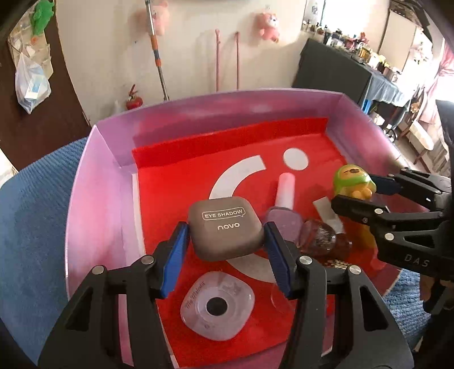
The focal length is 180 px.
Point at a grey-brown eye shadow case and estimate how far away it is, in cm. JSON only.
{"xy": [224, 224], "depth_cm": 10.7}
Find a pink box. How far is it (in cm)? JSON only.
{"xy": [94, 199], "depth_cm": 10.9}
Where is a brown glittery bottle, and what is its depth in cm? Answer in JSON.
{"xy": [320, 235], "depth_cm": 12.1}
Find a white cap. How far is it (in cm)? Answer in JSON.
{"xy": [284, 193], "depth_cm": 15.4}
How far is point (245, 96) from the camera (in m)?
0.159
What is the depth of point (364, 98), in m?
0.753
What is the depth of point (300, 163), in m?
0.191
